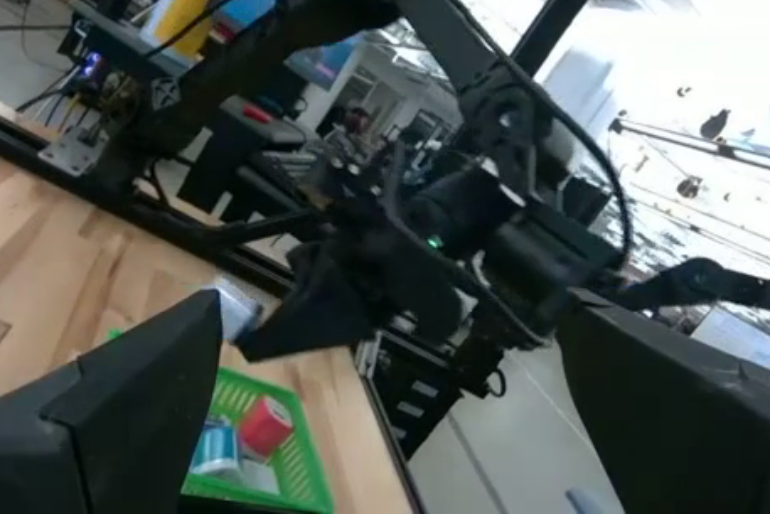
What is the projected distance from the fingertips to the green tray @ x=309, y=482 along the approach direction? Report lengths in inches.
That'd be 7.0 inches.

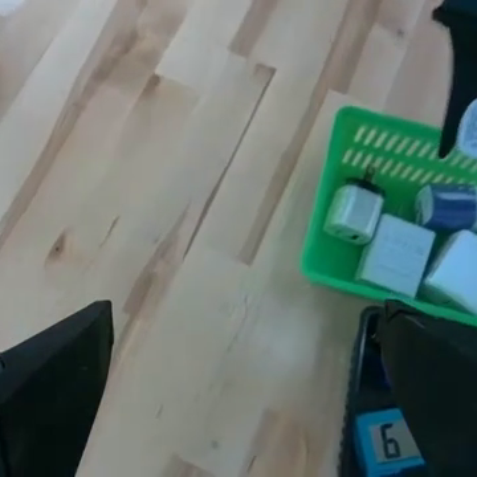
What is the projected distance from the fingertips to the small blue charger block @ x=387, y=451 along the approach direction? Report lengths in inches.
That'd be 3.8 inches.

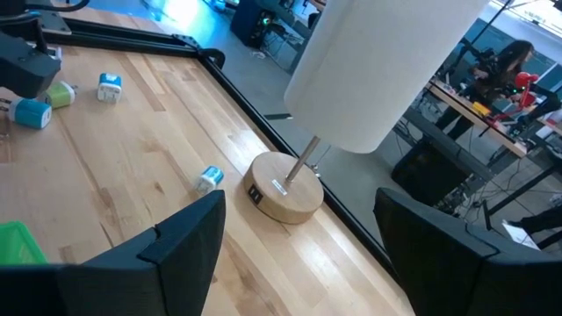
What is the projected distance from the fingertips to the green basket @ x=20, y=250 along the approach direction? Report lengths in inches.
That'd be 3.9 inches.

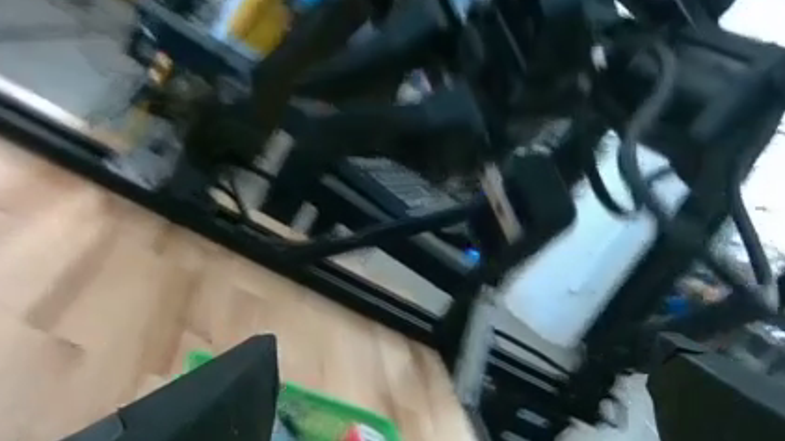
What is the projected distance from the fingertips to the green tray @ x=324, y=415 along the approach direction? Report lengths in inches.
That'd be 9.7 inches.

